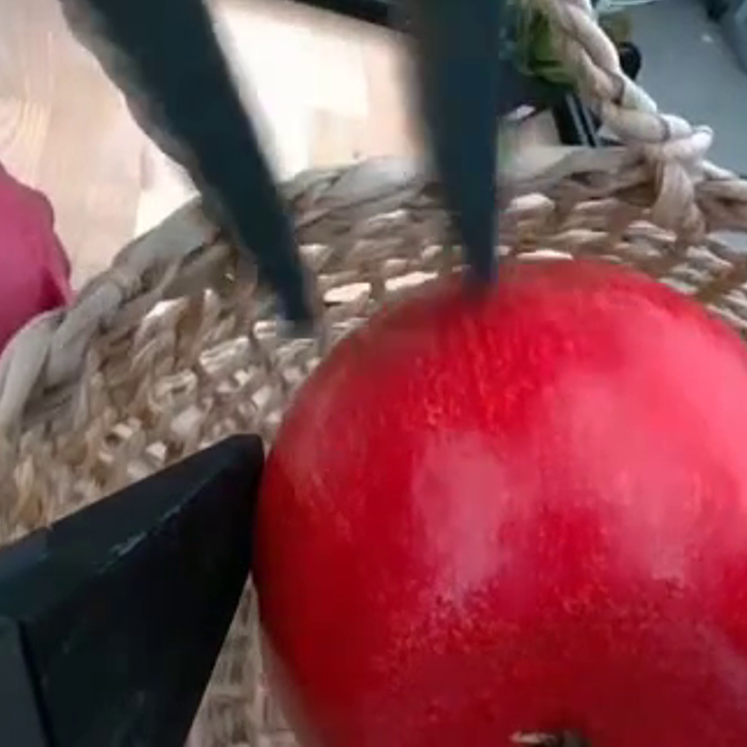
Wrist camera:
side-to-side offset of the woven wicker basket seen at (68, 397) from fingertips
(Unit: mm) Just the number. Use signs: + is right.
-82
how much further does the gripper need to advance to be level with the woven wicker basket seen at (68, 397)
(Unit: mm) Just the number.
26
